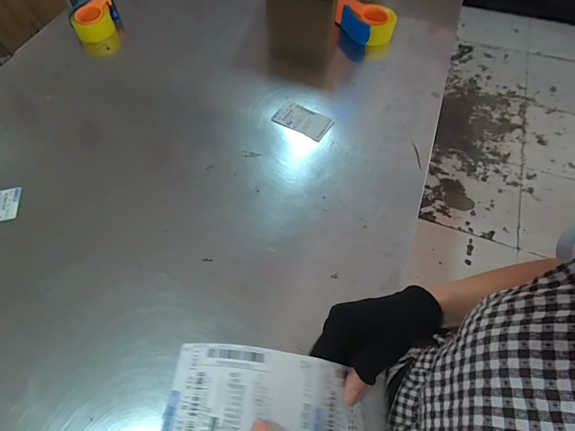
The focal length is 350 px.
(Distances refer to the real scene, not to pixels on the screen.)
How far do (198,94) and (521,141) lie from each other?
1582 millimetres

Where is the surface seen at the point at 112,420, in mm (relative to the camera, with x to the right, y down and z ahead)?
(-266, 309, 512)

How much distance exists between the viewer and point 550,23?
1.958m

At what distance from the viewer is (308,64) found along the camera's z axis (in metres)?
1.207

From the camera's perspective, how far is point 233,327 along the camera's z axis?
582mm

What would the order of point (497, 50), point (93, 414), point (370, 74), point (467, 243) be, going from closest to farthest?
point (93, 414) < point (370, 74) < point (467, 243) < point (497, 50)

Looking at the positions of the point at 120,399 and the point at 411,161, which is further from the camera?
the point at 411,161

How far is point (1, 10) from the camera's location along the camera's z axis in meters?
1.477

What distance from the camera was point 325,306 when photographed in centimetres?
60.2

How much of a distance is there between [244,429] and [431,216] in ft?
4.873

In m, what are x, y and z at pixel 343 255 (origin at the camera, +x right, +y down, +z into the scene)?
(0.103, 0.074, 0.661)

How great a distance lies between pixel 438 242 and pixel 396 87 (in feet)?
2.804

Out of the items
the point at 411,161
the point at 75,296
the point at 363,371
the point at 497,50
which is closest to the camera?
the point at 363,371

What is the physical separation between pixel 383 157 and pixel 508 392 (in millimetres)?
589

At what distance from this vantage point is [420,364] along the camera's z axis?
1.502 feet

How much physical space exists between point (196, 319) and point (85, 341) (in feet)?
0.622

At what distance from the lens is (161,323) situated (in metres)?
0.580

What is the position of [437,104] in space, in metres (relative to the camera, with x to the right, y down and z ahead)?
(0.346, -0.257, 0.833)

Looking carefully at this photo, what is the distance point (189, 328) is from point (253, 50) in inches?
43.46

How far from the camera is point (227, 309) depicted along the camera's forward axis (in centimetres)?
59.4

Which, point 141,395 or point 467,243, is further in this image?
point 467,243

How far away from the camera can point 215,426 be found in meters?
0.272

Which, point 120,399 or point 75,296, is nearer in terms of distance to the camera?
point 120,399
